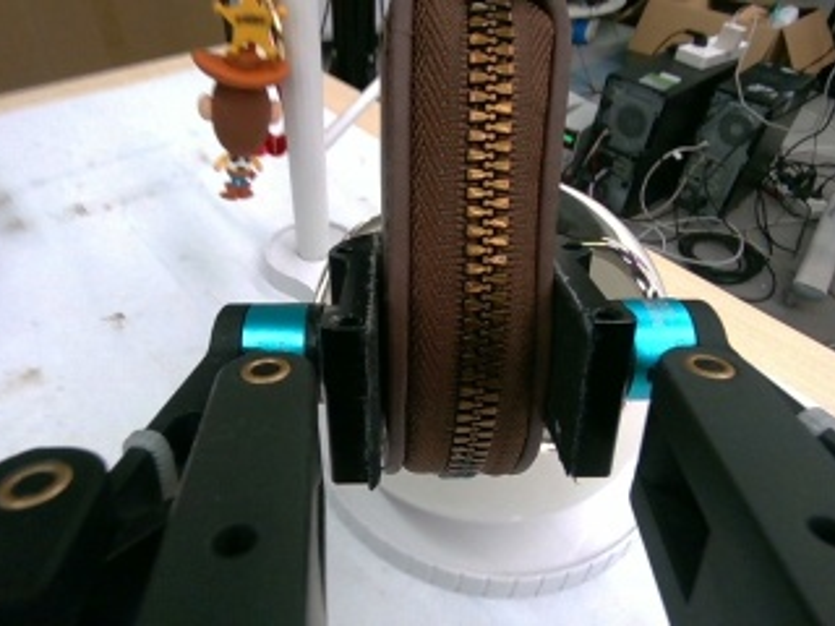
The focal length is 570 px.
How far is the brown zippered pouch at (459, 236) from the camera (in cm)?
9.3
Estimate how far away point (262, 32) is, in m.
0.252
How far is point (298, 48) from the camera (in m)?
0.260
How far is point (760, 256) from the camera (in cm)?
147.0
